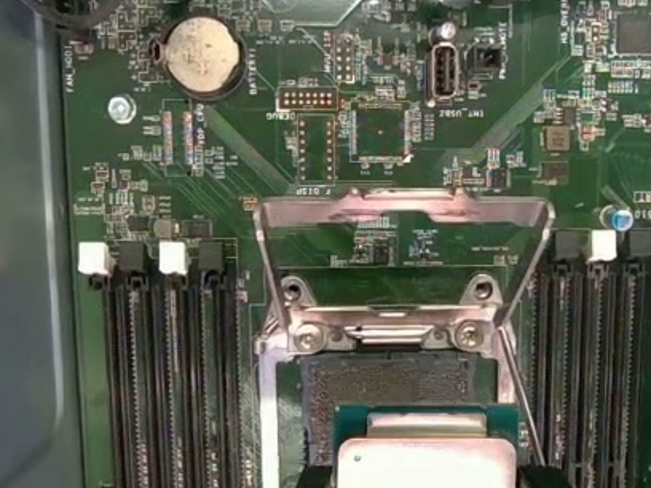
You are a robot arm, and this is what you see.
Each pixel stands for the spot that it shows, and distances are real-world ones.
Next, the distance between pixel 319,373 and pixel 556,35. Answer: The distance is about 12.0 centimeters.
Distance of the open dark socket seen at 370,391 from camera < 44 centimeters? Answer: Yep
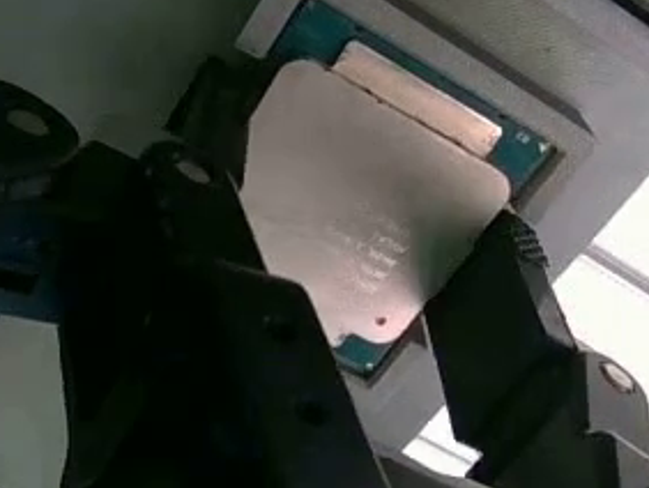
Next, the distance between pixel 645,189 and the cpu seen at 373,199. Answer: The distance is about 5.6 centimeters.
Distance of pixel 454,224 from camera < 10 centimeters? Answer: Nope
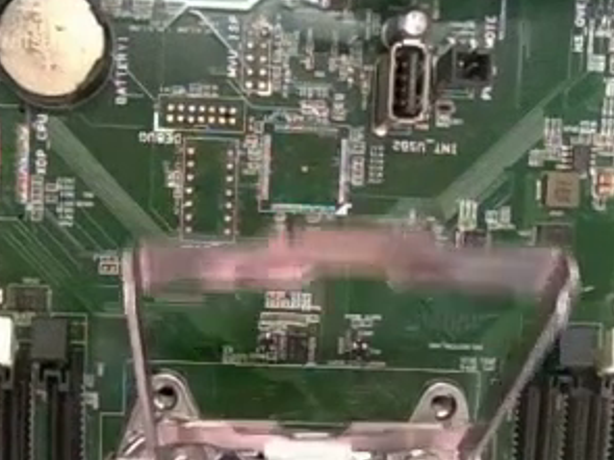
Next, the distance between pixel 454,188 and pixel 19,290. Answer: The distance is about 8.8 centimeters.
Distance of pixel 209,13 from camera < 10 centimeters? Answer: Nope
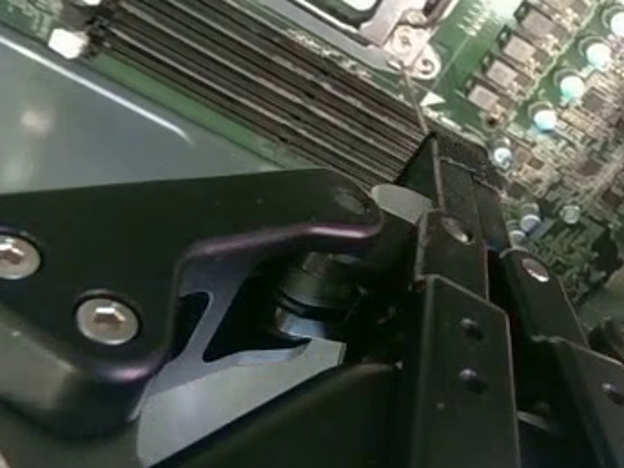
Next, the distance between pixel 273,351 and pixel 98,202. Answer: The distance is about 3.7 centimeters.
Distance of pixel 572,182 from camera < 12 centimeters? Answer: Nope
